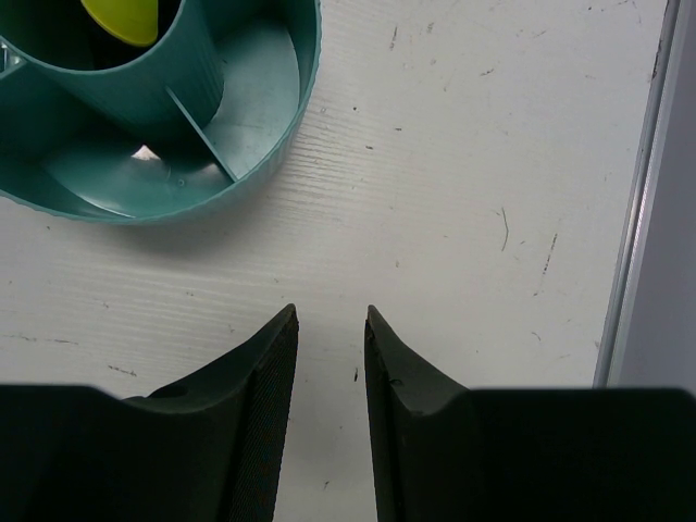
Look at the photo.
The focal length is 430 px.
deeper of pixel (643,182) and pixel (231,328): pixel (643,182)
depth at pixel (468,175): 27 cm
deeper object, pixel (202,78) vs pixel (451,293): pixel (451,293)
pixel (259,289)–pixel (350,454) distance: 12 cm
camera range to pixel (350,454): 27 cm
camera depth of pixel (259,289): 25 cm
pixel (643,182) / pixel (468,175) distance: 14 cm
